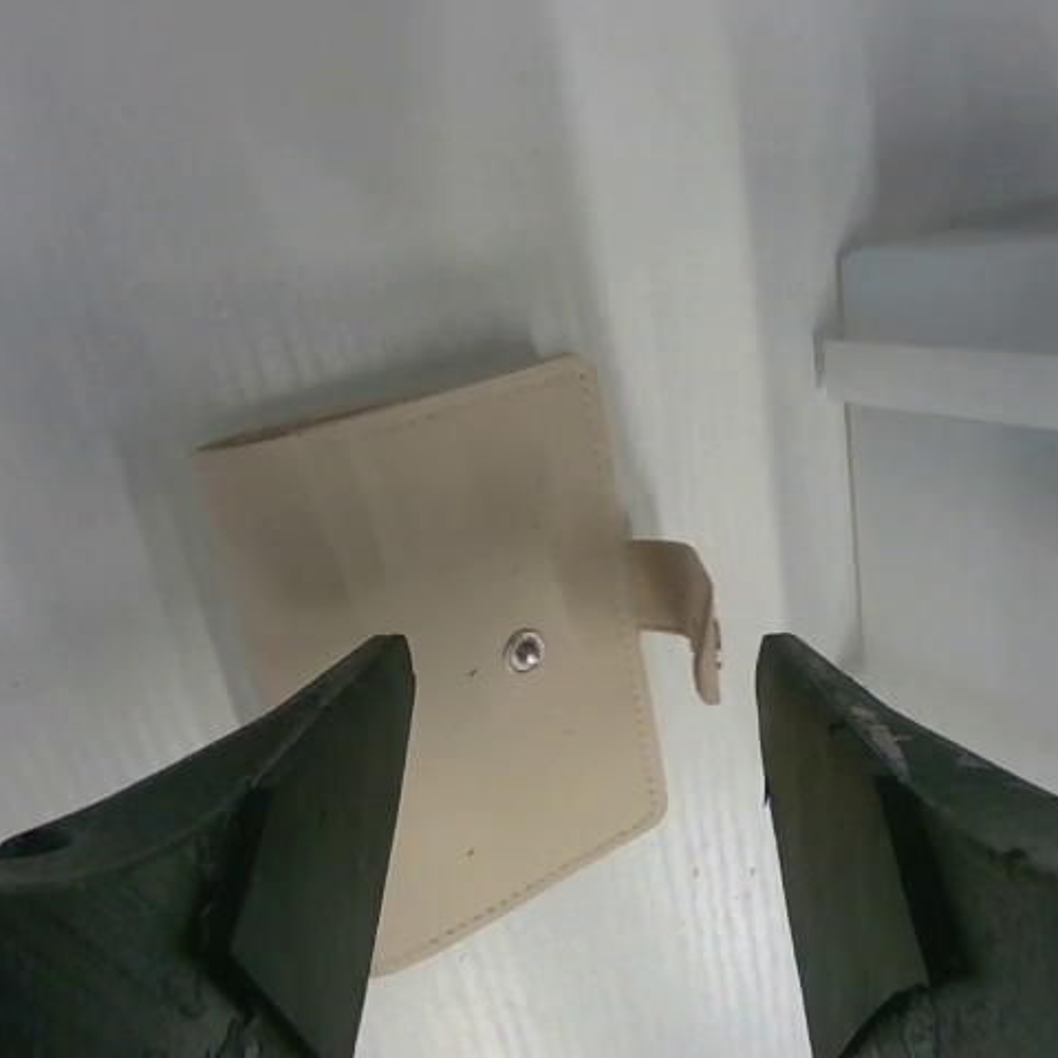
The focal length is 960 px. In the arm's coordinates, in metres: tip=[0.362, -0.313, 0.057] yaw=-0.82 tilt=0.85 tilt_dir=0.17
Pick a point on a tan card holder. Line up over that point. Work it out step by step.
Tan card holder: pixel (419, 516)
Spot straight below the gripper: (488, 602)
Error right in the picture: about -0.012 m
Error up in the picture: about 0.017 m
Picture right, in the arm's axes = (cos(yaw), sin(yaw)) = (cos(-0.82), sin(-0.82)) = (0.682, -0.731)
Picture up, in the arm's axes = (-sin(yaw), cos(yaw)) = (0.731, 0.682)
Move = error right * picture right + error up * picture up = -0.012 * (0.682, -0.731) + 0.017 * (0.731, 0.682) = (0.004, 0.020) m
Target = tip + move = (0.362, -0.313) + (0.004, 0.020) = (0.366, -0.293) m
Distance to move = sqrt(0.004^2 + 0.020^2) = 0.02040 m
Already lined up (within 0.02 m)? 0.02040 >= 0.02, so no
